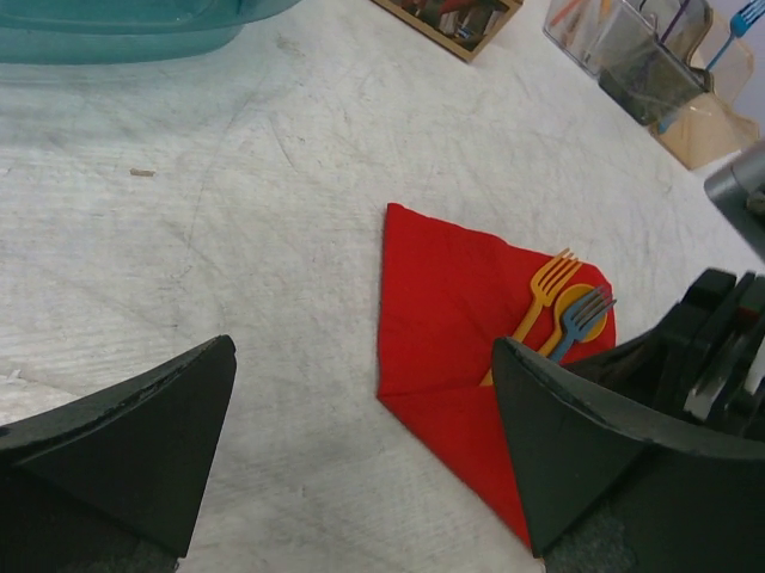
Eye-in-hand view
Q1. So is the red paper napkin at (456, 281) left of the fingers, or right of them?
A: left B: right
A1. B

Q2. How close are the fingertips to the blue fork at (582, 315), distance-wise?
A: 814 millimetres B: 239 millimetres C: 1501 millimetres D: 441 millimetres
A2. B

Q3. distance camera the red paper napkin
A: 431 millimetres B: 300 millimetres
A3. B

